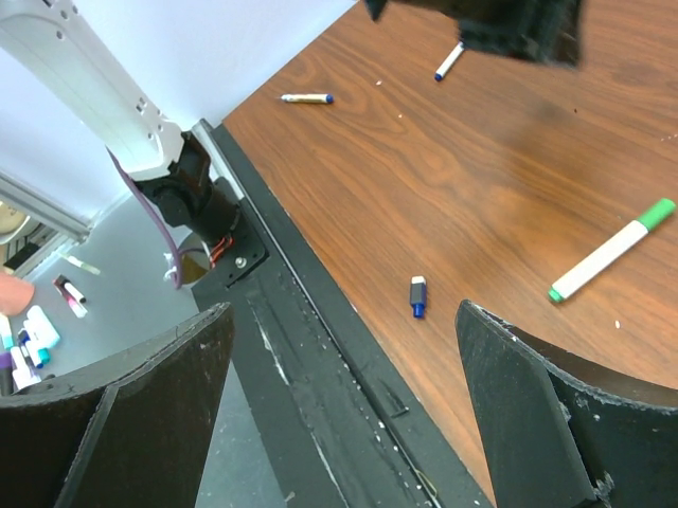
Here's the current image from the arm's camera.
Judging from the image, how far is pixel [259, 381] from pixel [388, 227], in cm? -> 21.7 centimeters
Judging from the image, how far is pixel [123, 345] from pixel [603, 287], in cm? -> 56.9 centimeters
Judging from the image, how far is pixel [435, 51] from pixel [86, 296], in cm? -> 64.7 centimeters
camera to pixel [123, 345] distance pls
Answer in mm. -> 563 millimeters
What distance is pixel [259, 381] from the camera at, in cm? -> 43.8 centimeters
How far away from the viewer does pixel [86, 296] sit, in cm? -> 65.9 centimeters
